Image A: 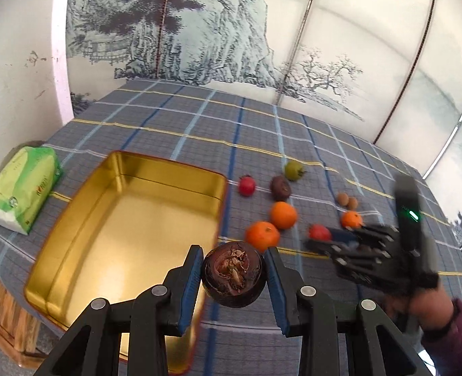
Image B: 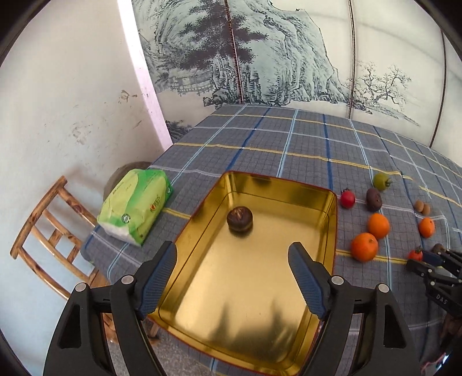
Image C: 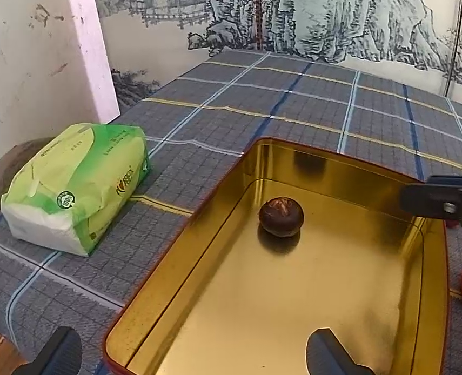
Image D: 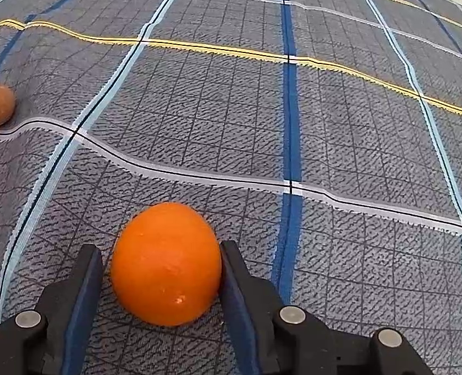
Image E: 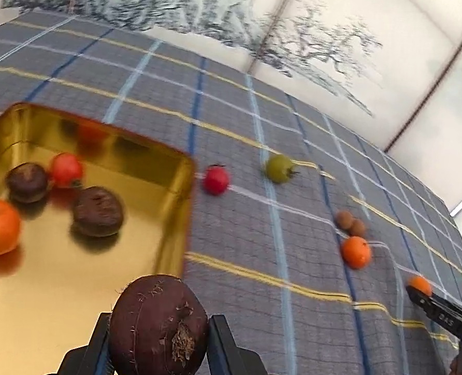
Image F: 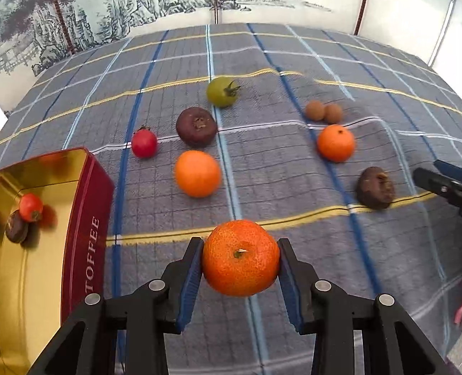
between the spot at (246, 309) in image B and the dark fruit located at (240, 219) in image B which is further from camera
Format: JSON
{"estimate": "dark fruit located at (240, 219) in image B"}
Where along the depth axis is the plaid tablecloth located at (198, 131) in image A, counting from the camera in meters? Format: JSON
{"estimate_m": 0.432}
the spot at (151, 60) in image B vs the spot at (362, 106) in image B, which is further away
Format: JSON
{"estimate": "spot at (151, 60) in image B"}
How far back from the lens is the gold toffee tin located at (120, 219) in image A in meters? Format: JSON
{"estimate_m": 0.246}
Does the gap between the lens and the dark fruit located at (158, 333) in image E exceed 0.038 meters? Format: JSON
{"estimate": true}
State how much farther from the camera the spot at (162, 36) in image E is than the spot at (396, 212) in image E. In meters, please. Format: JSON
{"estimate_m": 0.162}
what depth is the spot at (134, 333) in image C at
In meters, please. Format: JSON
{"estimate_m": 0.179}
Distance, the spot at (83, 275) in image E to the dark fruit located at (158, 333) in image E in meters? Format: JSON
{"estimate_m": 0.145}
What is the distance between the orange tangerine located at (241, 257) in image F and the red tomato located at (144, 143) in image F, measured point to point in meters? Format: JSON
{"estimate_m": 0.153}
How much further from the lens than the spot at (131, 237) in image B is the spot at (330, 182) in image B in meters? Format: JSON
{"estimate_m": 0.061}
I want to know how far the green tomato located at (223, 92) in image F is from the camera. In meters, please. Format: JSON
{"estimate_m": 0.229}
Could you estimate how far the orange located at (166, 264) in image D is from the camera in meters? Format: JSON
{"estimate_m": 0.097}
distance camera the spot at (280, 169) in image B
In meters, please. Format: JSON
{"estimate_m": 0.344}
